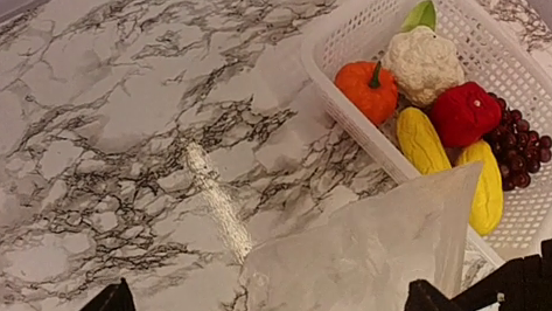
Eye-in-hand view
(1) Am I, at my fingertips, closer than 65 centimetres to the orange pumpkin? Answer yes or no.
Solution: yes
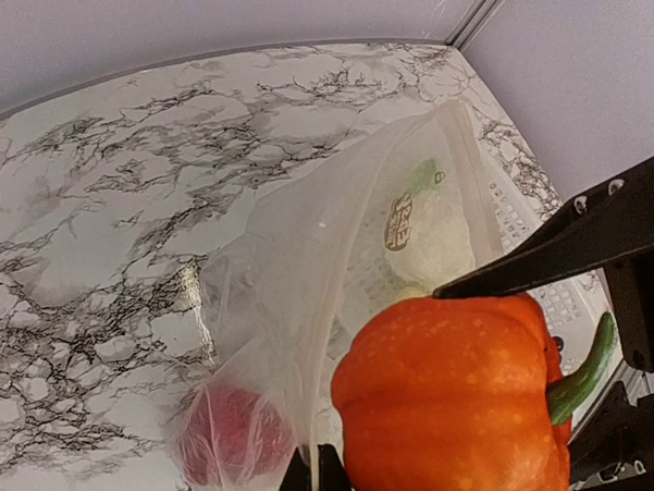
(2) Am I, at my fingertips, closer than 10 centimetres to the orange pumpkin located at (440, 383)? Answer yes or no.
Solution: yes
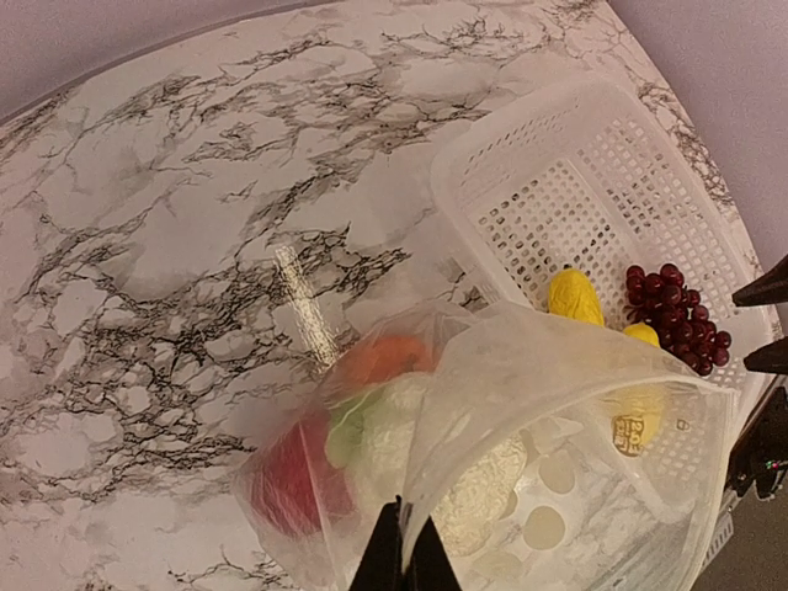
(3) Am I, at my fingertips, closer than 20 centimetres to the white basket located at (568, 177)? Answer yes or no.
Solution: no
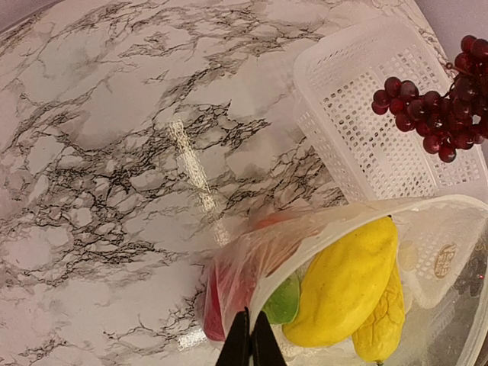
(4) Am I, at my fingertips, closer than 14 centimetres to the white basket located at (377, 162)? Answer yes or no.
Solution: no
